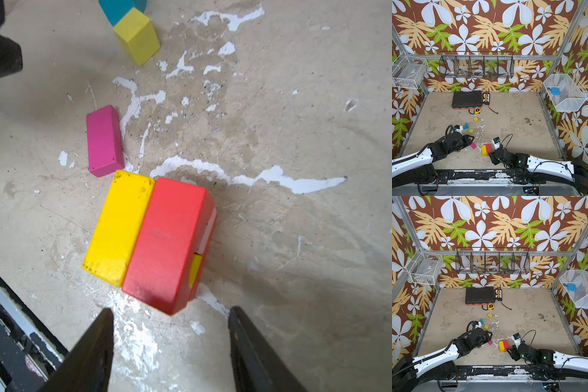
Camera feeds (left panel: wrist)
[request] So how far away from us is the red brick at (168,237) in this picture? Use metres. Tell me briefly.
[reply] 0.109 metres.
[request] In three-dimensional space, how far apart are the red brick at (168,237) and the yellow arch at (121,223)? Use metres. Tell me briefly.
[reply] 0.029 metres or so.
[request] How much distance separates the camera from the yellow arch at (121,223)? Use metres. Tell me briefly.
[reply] Estimated at 0.117 metres.
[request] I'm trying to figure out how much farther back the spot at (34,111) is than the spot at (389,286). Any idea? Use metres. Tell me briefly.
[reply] 0.109 metres behind.
